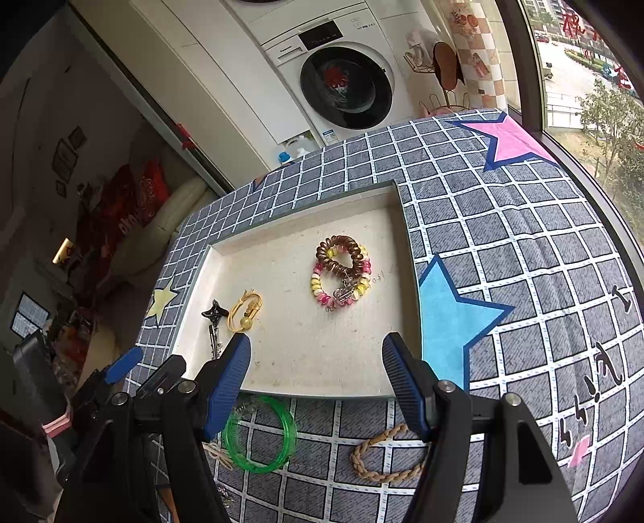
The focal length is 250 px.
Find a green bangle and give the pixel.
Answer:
[262,435]

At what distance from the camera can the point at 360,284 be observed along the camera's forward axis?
22.0 centimetres

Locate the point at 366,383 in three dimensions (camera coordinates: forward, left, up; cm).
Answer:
(17.6, -4.0, -8.4)

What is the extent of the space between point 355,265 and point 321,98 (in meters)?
1.246

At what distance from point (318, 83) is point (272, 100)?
29.6cm

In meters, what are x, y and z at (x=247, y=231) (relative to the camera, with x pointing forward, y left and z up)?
(0.331, 0.093, 0.060)

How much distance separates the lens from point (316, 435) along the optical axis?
170 mm

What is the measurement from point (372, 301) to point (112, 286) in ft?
9.888

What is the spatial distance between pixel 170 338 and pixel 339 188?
352mm

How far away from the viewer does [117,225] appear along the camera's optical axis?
1.694 meters

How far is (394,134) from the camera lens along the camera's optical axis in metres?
0.350

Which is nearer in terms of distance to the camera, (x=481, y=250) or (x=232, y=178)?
(x=481, y=250)

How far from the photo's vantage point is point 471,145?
10.20 inches

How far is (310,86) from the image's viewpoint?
1.009m

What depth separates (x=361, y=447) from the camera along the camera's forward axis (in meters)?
0.146

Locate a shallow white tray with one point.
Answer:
(399, 225)

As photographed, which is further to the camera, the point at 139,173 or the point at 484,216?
the point at 139,173

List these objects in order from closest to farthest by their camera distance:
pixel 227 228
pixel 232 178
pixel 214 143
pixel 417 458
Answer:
pixel 417 458, pixel 227 228, pixel 214 143, pixel 232 178

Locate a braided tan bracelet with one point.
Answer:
[387, 455]

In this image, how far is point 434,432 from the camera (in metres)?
0.059
